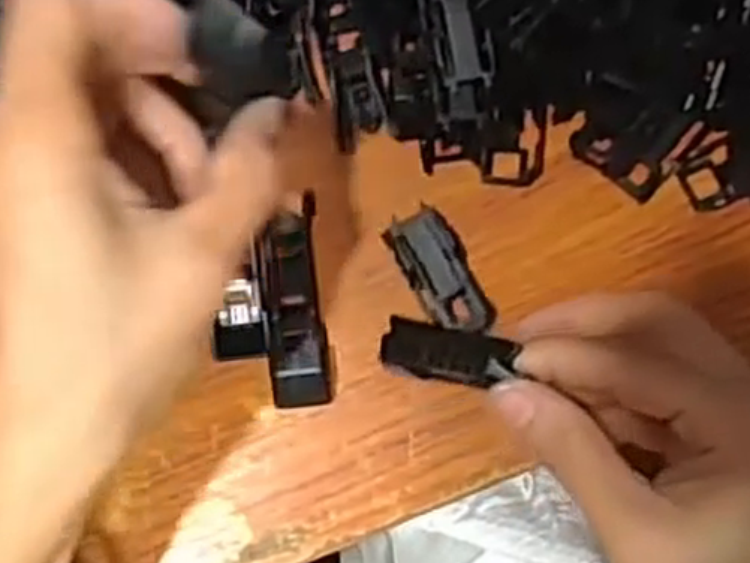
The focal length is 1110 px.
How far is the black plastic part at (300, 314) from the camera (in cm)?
35.6
